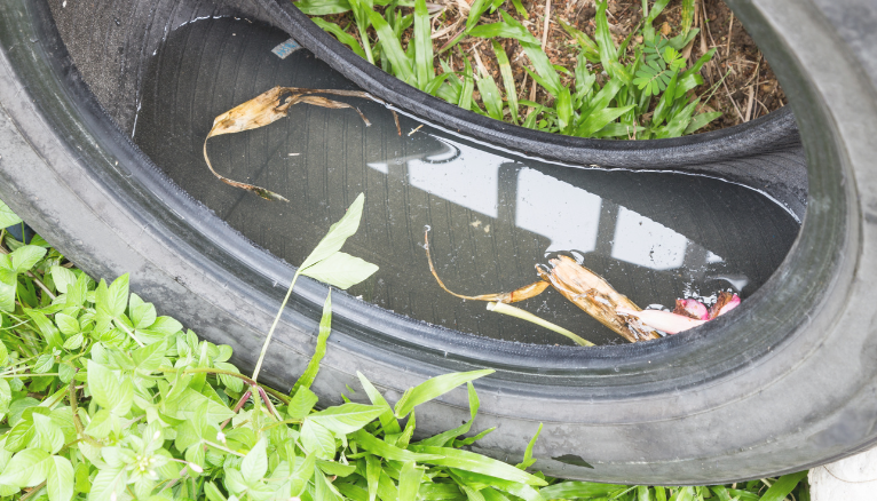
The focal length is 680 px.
- range to the dried leaf stalk at pixel (275, 112) (centimetres): 45.1
